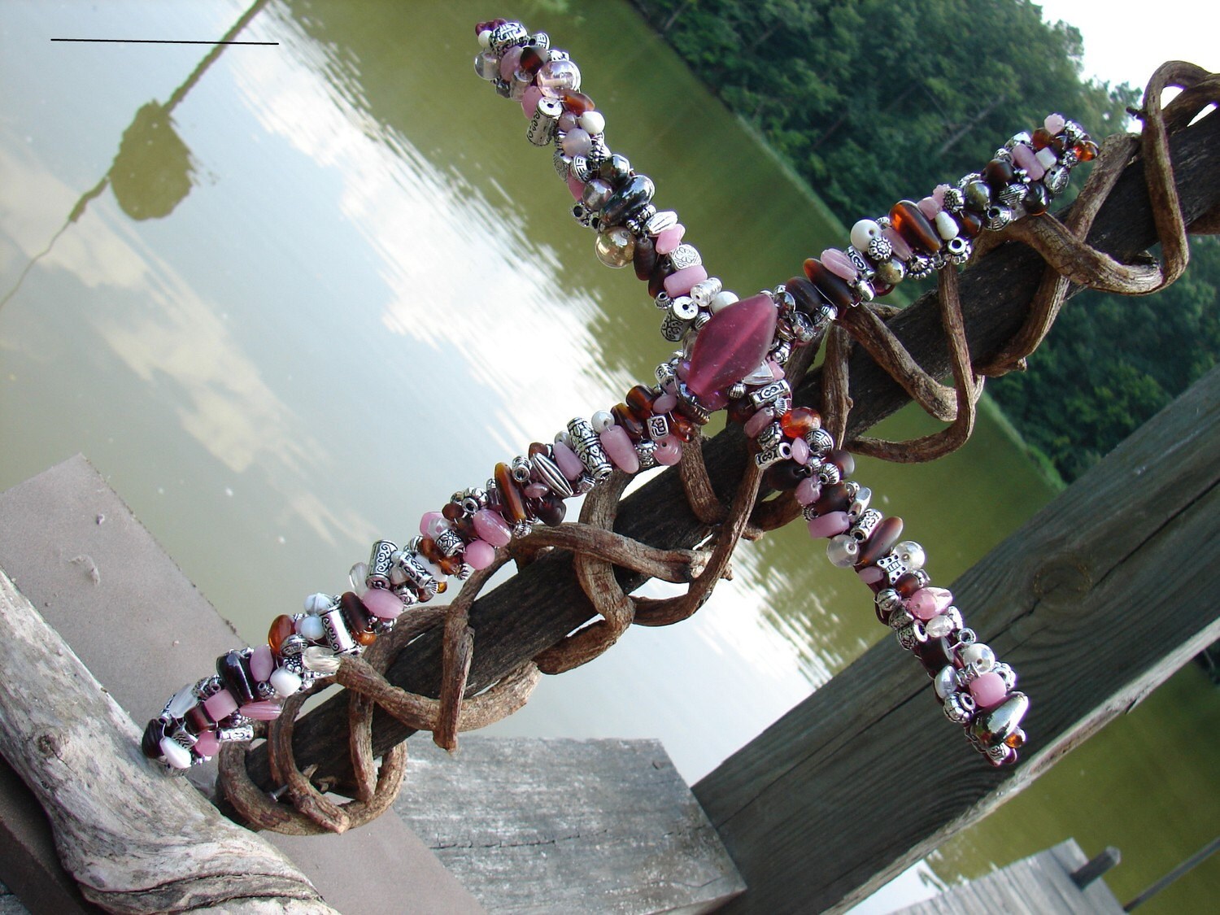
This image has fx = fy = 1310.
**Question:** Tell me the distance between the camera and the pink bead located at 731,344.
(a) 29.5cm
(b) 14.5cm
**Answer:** (a)

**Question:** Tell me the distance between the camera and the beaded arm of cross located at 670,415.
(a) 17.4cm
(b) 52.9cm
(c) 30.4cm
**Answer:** (c)

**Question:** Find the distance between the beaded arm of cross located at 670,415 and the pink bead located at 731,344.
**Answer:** 2.2cm

